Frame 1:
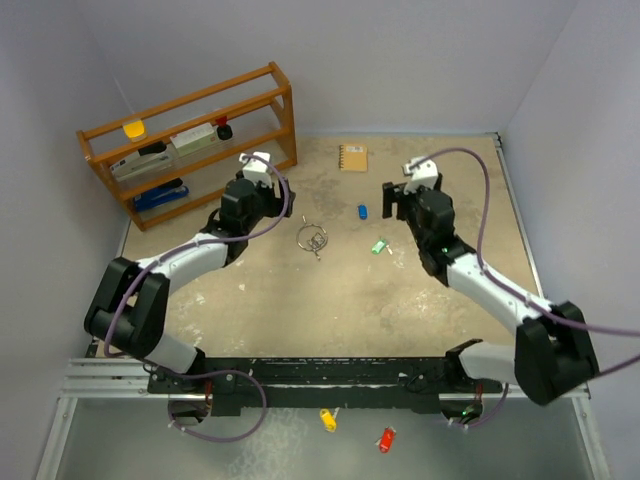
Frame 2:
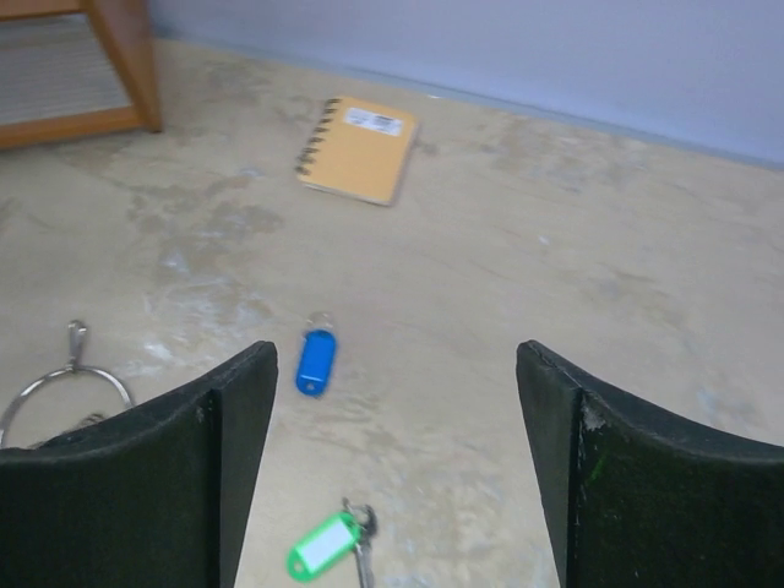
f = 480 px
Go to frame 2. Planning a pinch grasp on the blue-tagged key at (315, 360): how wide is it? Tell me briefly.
The physical width of the blue-tagged key at (315, 360) comes out to 2.2 cm.

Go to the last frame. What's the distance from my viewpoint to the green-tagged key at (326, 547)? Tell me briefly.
Along the camera's viewing axis, the green-tagged key at (326, 547) is 29.1 cm out.

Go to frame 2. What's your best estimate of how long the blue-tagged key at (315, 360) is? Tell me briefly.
From one end to the other, the blue-tagged key at (315, 360) is roughly 6.3 cm.

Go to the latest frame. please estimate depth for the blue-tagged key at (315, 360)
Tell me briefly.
The estimated depth of the blue-tagged key at (315, 360) from the camera is 33.9 cm.

